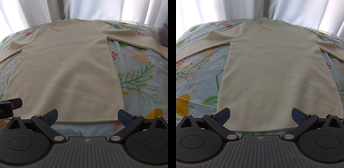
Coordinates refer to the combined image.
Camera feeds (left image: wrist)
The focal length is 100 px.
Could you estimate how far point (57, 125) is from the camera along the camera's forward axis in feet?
0.68

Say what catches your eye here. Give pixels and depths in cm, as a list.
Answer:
- floral sheet (150,84): 23.8 cm

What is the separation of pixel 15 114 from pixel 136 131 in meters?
0.30

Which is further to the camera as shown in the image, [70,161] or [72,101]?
[72,101]

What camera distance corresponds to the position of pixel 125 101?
225 mm

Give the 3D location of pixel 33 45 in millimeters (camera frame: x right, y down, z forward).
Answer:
(-242, -186, 387)

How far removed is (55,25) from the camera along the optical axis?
46.8 cm

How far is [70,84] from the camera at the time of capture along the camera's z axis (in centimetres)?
25.7

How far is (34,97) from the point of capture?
24.6 centimetres

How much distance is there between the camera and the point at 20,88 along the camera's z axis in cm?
26.5

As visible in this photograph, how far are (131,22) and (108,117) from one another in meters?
0.62

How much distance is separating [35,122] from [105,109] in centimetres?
17.6

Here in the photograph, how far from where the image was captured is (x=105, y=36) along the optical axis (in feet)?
1.18

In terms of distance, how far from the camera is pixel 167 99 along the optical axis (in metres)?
0.20

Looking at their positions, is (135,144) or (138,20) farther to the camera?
(138,20)

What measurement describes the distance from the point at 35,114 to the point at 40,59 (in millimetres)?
204

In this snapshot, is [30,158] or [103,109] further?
[103,109]

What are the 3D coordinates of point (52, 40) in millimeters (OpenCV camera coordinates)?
(-144, -194, 386)
